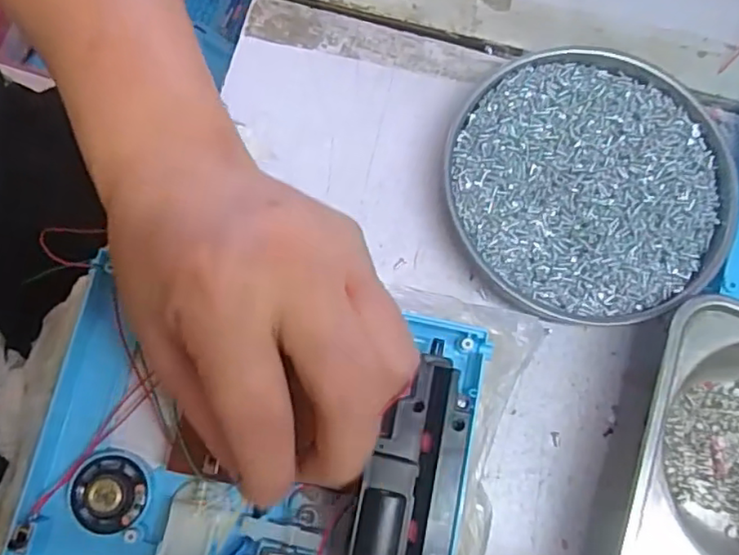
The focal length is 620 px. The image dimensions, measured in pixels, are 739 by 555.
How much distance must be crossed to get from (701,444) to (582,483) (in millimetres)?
57

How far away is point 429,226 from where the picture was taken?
0.310 m

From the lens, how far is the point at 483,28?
1.092 feet

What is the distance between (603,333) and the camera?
29.7cm

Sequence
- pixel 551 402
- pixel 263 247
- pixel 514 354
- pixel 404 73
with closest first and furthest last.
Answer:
pixel 263 247, pixel 514 354, pixel 551 402, pixel 404 73

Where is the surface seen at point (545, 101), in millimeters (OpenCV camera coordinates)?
(87, -87, 311)

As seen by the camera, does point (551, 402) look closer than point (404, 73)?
Yes

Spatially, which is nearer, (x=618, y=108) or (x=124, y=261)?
(x=124, y=261)

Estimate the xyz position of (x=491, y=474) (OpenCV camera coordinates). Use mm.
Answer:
(55, 89, 279)

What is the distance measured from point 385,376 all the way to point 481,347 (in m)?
0.083

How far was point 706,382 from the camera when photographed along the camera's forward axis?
28.9cm

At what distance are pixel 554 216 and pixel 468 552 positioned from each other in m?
0.158

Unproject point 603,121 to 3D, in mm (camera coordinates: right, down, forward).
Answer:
(116, -77, 310)

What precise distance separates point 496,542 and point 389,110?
215 millimetres

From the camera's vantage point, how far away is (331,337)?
0.575ft

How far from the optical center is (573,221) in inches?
11.79

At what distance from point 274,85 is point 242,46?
1.13 inches

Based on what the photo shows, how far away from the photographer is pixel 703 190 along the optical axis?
30.0cm

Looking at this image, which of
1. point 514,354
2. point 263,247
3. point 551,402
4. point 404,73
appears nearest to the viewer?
point 263,247

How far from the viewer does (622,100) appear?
31.1 cm

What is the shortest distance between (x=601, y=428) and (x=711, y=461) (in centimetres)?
4.9

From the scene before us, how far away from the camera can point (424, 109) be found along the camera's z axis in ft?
1.064

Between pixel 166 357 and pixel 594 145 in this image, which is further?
pixel 594 145
